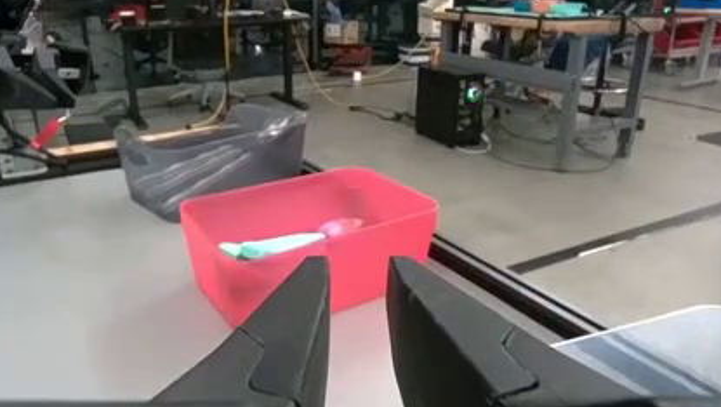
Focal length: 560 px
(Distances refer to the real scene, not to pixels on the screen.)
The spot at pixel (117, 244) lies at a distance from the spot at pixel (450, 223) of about 2.0 metres.
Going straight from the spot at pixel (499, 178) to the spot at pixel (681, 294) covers 1.1 metres.
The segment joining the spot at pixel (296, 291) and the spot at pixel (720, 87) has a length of 5.2 metres.
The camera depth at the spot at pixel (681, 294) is 2.0 metres.
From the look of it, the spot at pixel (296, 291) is 0.1 metres from the camera.
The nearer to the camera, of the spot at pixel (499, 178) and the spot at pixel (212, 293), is the spot at pixel (212, 293).
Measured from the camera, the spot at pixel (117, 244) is 0.5 metres away.
